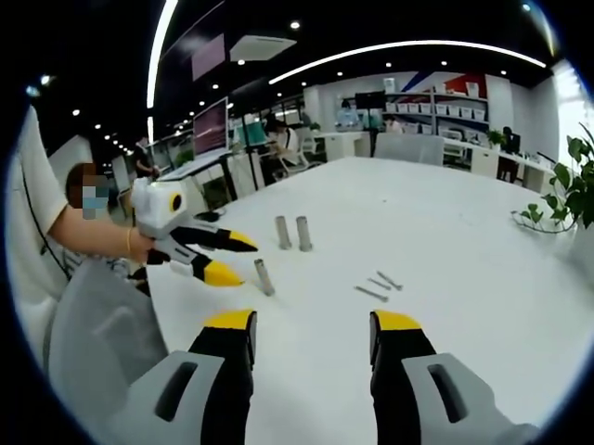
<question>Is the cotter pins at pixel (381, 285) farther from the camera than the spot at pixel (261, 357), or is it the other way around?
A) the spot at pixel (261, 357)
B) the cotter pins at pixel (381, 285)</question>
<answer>B</answer>
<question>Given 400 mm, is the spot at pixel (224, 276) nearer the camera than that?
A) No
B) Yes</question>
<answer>B</answer>
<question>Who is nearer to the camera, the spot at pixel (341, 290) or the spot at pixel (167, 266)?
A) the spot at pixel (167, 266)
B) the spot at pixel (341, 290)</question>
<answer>B</answer>
